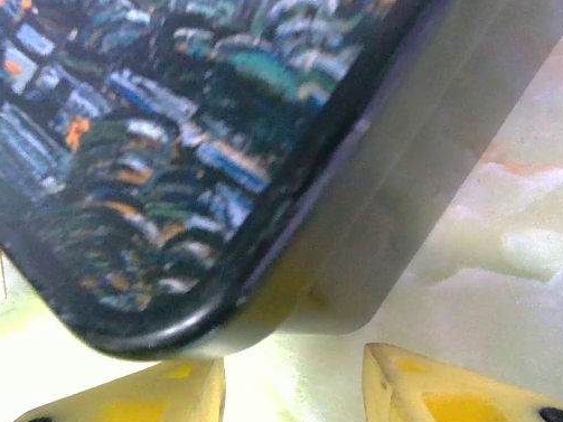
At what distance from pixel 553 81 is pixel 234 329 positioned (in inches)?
4.30

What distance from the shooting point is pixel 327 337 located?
0.118m

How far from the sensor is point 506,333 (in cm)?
10.2

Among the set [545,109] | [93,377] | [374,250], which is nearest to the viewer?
[374,250]

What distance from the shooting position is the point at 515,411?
0.064m

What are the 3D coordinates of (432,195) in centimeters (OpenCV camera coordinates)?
(3.5, -0.4, 10.1)

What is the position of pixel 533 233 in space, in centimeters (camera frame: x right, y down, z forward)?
(6.2, 0.5, 10.6)

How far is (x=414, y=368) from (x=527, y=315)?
0.134 feet

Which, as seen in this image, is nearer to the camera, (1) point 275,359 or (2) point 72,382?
(1) point 275,359

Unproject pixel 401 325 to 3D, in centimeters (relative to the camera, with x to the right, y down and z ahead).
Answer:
(3.0, 2.9, 11.2)

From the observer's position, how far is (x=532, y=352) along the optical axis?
0.099 meters

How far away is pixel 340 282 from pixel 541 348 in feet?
0.174

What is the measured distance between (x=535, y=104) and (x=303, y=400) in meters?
0.099

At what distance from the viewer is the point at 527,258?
0.105m

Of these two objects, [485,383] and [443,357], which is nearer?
[485,383]

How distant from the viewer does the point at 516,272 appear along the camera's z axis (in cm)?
10.5

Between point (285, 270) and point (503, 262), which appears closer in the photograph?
point (285, 270)

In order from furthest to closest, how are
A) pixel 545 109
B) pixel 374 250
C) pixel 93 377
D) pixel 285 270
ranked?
1. pixel 93 377
2. pixel 545 109
3. pixel 374 250
4. pixel 285 270

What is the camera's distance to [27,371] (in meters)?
0.153

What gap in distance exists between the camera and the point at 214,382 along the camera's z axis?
0.085 metres

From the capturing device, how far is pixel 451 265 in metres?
0.111
